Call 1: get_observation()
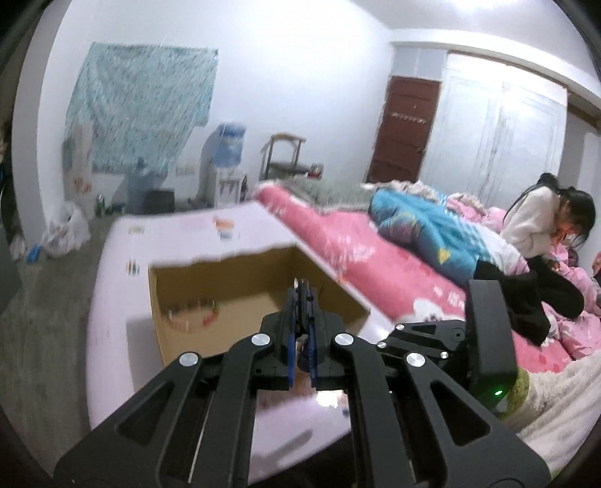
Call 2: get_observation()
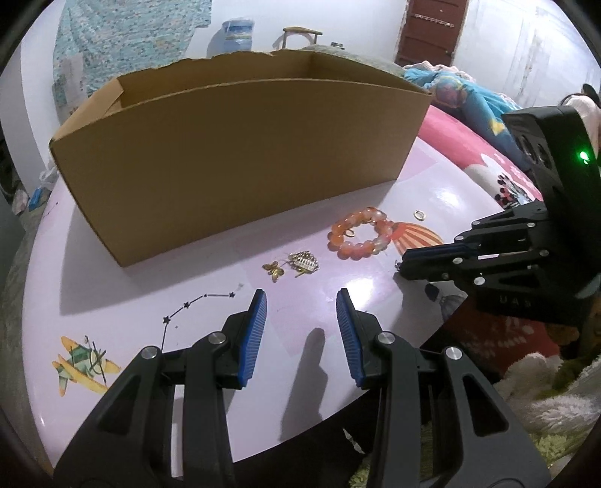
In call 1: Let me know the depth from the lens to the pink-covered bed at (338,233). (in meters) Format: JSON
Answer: {"estimate_m": 0.76}
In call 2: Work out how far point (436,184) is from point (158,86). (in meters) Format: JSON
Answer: {"estimate_m": 0.39}
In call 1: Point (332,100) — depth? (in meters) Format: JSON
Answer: {"estimate_m": 2.36}
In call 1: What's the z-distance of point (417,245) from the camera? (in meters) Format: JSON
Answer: {"estimate_m": 0.76}
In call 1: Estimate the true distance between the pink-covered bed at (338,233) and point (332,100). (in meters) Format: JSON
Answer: {"estimate_m": 2.28}
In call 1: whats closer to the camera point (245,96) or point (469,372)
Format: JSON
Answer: {"estimate": "point (469,372)"}
